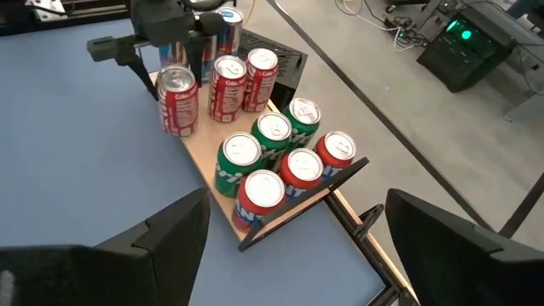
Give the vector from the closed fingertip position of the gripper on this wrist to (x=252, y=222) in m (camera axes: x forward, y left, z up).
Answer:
(0.285, 0.044, -0.079)

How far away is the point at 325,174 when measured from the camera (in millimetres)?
451

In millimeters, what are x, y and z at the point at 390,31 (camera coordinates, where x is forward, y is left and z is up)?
(2666, -1124, 1198)

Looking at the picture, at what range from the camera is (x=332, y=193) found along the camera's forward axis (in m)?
0.571

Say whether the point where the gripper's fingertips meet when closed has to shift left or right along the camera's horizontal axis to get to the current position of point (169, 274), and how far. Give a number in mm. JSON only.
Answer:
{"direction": "left", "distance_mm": 38}

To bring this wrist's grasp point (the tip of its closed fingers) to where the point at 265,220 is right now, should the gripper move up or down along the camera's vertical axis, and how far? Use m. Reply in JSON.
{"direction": "down", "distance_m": 0.066}

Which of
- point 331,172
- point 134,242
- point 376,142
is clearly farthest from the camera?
point 376,142

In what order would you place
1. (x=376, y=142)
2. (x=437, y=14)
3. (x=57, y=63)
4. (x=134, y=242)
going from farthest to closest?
(x=437, y=14) > (x=376, y=142) > (x=57, y=63) > (x=134, y=242)

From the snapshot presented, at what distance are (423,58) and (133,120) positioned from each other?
104.79 inches

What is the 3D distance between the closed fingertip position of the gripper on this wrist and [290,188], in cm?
30.3

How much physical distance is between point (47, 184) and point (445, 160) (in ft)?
7.085

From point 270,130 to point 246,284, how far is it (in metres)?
0.261

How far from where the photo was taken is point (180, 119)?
0.462 meters

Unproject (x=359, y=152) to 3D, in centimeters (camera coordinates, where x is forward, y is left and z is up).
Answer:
(176.0, -54.1, 1.2)

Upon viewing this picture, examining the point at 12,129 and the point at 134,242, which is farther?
the point at 12,129

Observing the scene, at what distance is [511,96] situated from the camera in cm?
260.1

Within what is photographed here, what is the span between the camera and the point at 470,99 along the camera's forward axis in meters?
2.408

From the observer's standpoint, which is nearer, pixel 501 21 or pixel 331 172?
pixel 331 172

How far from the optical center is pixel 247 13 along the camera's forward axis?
7.313 feet

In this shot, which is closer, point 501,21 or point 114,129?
point 114,129

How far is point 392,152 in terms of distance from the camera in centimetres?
183.0

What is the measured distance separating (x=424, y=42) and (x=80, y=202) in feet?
9.894

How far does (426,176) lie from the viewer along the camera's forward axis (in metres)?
1.793

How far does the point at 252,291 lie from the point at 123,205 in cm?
26.4

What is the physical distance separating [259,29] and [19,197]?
2.067 m

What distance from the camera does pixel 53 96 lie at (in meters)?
0.549

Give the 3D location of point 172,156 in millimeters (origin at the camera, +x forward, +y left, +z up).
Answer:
(541, 202, -5)
